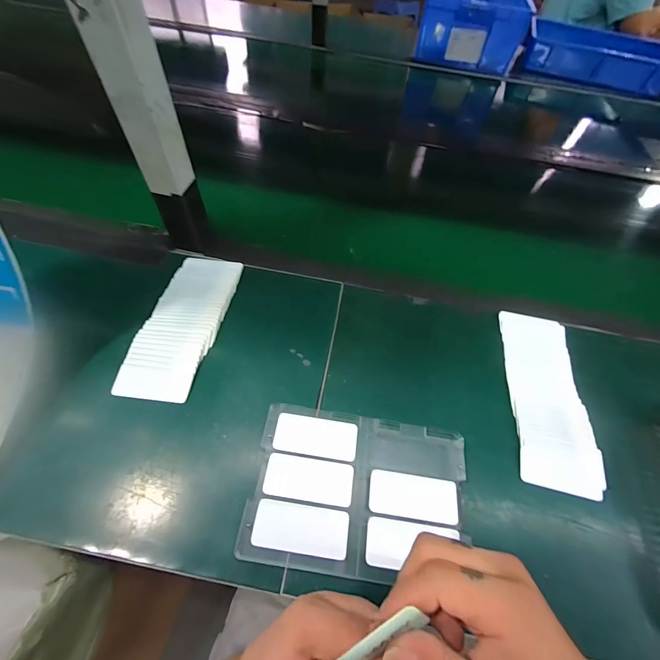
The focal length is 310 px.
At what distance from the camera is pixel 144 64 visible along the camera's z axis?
0.273m

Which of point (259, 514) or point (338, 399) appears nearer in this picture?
point (259, 514)

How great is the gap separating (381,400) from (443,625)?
0.654ft

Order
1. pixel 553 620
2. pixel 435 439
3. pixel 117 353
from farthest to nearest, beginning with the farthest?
pixel 117 353 → pixel 435 439 → pixel 553 620

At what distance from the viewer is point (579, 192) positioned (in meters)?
1.907

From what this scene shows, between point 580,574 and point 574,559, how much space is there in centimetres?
1.1

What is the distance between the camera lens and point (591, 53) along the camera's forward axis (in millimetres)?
1022

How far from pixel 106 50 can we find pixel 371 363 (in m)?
0.386

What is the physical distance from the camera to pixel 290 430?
31.5 cm

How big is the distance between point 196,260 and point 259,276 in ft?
0.304

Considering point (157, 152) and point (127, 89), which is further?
point (157, 152)

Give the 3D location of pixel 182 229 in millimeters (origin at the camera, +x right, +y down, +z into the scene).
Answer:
(-201, -136, 418)

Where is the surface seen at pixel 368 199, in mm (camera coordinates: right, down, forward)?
(184, -632, 1483)

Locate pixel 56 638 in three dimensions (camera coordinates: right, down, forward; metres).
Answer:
(-0.312, 0.351, 0.349)

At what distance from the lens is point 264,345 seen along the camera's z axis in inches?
15.09

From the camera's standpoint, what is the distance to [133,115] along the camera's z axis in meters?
0.297

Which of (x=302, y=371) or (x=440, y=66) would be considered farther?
(x=440, y=66)

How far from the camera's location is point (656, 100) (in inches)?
39.66

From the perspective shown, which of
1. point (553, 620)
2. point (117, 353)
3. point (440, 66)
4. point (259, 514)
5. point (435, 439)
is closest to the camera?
point (553, 620)

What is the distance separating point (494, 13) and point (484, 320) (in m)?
0.991

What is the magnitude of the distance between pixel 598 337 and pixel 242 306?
0.486 meters

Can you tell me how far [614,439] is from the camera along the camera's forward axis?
347mm

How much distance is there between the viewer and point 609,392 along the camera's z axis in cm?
38.6
